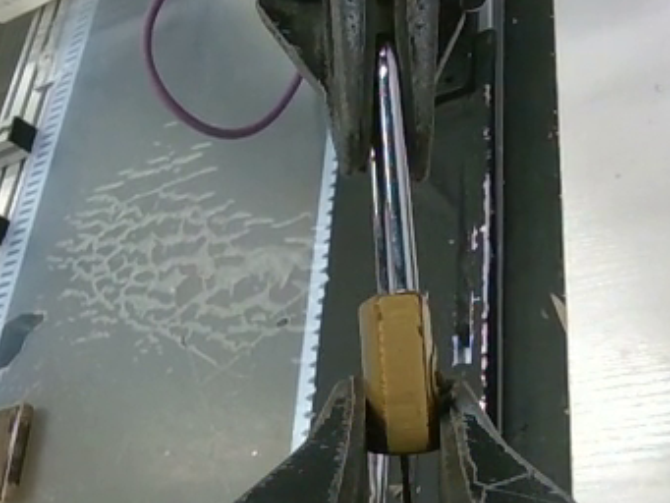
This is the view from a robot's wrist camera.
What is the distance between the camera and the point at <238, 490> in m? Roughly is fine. 0.47 meters
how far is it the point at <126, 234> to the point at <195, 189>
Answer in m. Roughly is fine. 0.07 meters
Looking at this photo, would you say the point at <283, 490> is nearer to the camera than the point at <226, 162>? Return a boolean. true
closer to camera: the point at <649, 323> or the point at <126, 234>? the point at <649, 323>
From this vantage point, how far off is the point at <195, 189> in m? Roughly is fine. 0.63 meters
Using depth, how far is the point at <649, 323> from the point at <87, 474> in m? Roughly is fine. 0.40 meters
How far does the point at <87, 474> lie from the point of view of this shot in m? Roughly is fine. 0.55 meters
